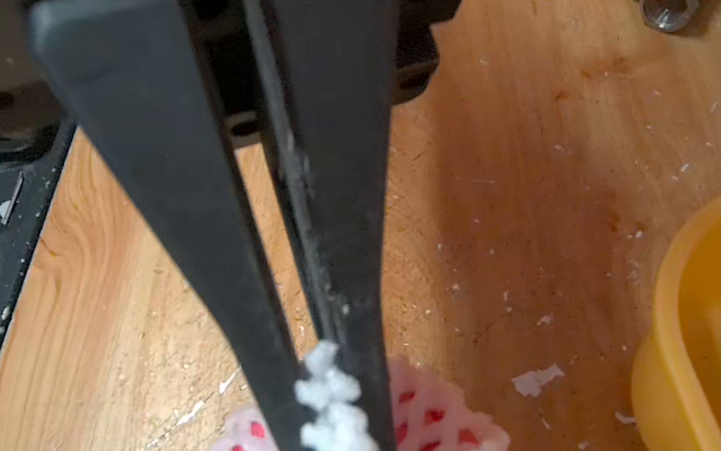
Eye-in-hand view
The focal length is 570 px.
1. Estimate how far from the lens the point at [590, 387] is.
20.4 centimeters.
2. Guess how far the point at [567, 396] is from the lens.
20.3 centimeters.
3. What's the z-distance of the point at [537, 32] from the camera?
32.7 centimeters.
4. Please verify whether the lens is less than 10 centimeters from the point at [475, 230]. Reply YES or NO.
NO.
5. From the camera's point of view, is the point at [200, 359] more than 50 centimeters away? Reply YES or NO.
NO.
